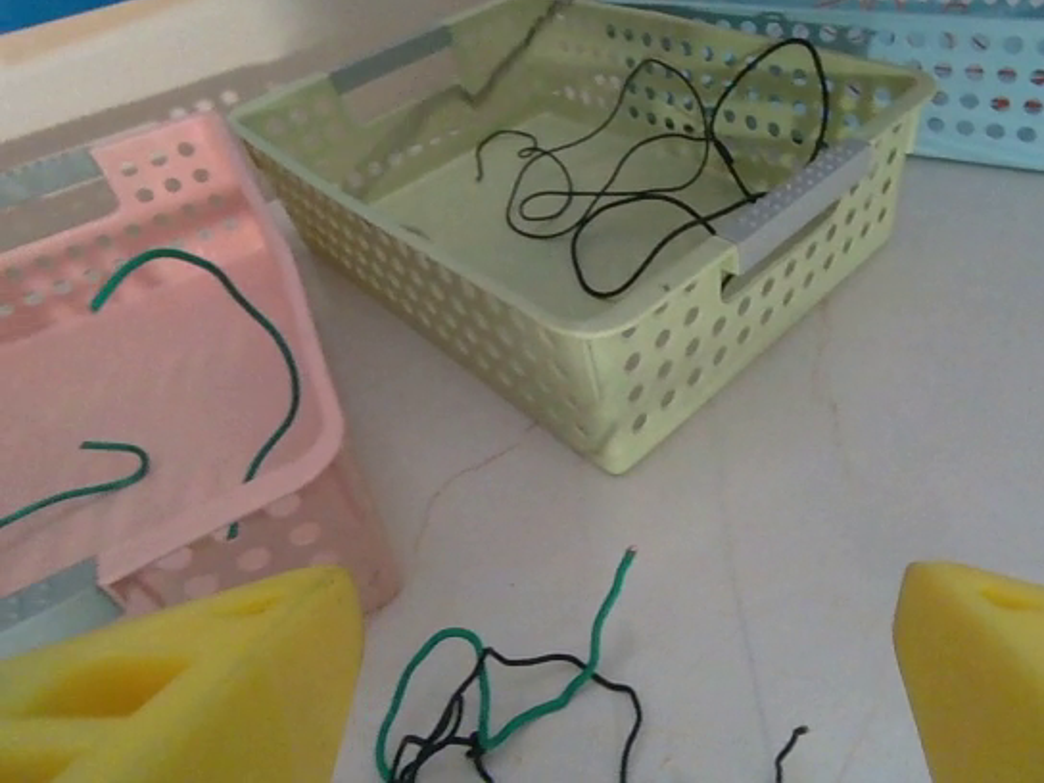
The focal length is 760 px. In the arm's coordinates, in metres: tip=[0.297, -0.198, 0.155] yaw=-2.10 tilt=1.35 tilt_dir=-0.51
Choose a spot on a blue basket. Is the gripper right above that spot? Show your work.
Blue basket: at (1037, 83)
Going straight down, the gripper lands: below the picture
Error right in the picture ≈ 0.196 m
Error up in the picture ≈ 0.305 m
Picture right, in the arm's axes = (cos(yaw), sin(yaw)) = (cos(-2.10), sin(-2.10)) = (-0.505, -0.863)
Picture up, in the arm's axes = (-sin(yaw), cos(yaw)) = (0.863, -0.505)
Move = error right × picture right + error up × picture up = 0.196 × (-0.505, -0.863) + 0.305 × (0.863, -0.505) = (0.164, -0.323) m
Goal = tip + move = (0.297, -0.198) + (0.164, -0.323) = (0.461, -0.521) m
Length of the move = √(0.164² + (-0.323)²) = 0.362 m
Lined up (within 0.02 m)? 0.362 ≥ 0.02, so no
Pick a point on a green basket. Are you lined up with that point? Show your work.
Green basket: at (636, 409)
Going straight down, the gripper lands: below the picture
Error right in the picture ≈ -0.007 m
Error up in the picture ≈ 0.137 m
Picture right, in the arm's axes = (cos(yaw), sin(yaw)) = (cos(-2.10), sin(-2.10)) = (-0.505, -0.863)
Picture up, in the arm's axes = (-sin(yaw), cos(yaw)) = (0.863, -0.505)
Move = error right × picture right + error up × picture up = -0.007 × (-0.505, -0.863) + 0.137 × (0.863, -0.505) = (0.122, -0.063) m
Goal = tip + move = (0.297, -0.198) + (0.122, -0.063) = (0.419, -0.261) m
Length of the move = √(0.122² + (-0.063)²) = 0.137 m
Lined up (within 0.02 m)? 0.137 ≥ 0.02, so no
